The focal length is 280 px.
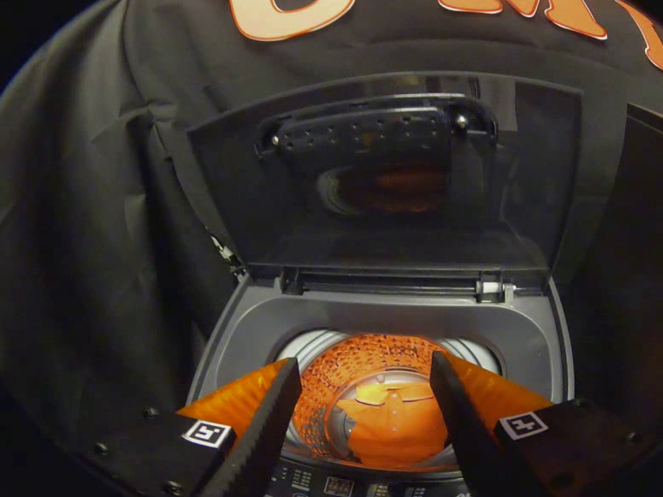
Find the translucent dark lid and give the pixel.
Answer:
(535, 180)

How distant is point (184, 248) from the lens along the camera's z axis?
77.1 centimetres

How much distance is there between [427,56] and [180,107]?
0.62 metres

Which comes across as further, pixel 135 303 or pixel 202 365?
pixel 135 303

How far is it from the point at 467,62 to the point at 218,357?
0.73 metres

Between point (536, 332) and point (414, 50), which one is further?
point (414, 50)

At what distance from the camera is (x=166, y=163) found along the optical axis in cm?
63.4

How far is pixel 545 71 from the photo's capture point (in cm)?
30.3

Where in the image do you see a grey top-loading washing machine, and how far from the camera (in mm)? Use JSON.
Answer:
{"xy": [541, 342], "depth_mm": 227}

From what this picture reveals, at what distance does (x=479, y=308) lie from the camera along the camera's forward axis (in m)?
0.31

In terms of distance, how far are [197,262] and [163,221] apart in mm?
192

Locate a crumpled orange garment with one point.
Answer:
(388, 427)

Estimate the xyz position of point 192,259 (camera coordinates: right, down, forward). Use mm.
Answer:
(-447, 42, 805)

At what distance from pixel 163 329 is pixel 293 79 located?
813 mm

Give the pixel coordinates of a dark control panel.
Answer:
(355,492)

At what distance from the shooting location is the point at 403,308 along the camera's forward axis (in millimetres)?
339

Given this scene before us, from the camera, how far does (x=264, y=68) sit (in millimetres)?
489

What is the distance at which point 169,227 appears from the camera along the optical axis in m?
0.71

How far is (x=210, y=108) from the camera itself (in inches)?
23.25

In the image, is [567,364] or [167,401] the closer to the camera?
[567,364]

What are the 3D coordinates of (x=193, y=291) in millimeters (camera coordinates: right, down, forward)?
(-466, 163, 833)
